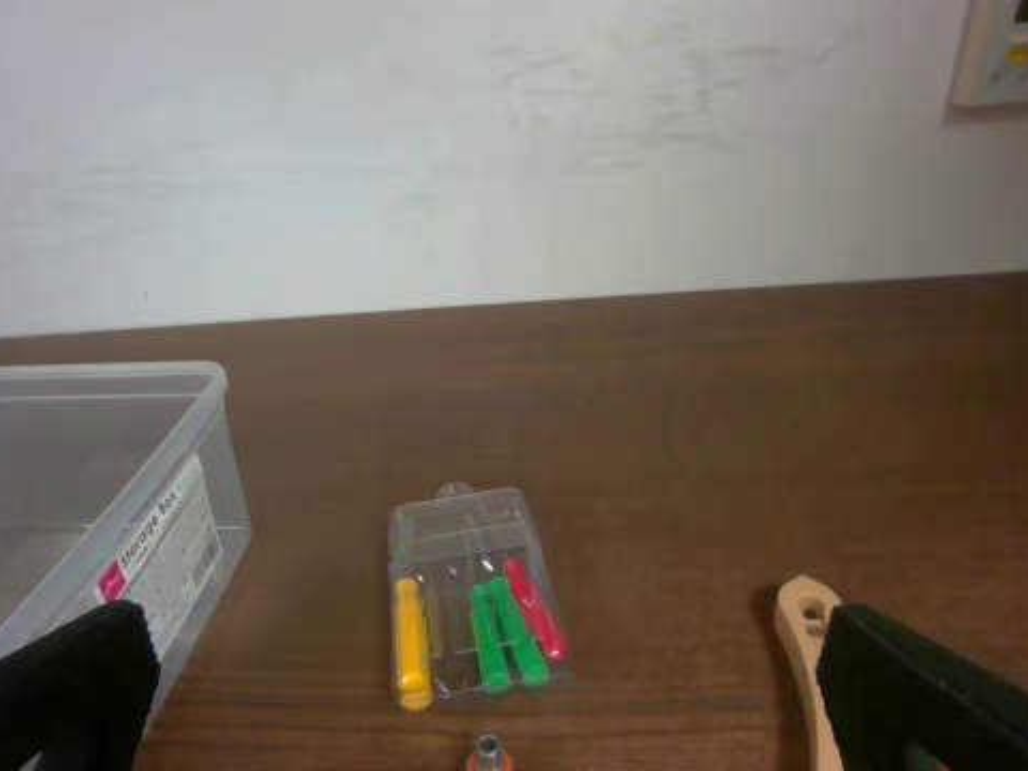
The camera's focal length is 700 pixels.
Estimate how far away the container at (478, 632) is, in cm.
31.3
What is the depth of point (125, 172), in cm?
57.2
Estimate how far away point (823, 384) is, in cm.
46.1
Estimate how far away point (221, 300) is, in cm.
62.8
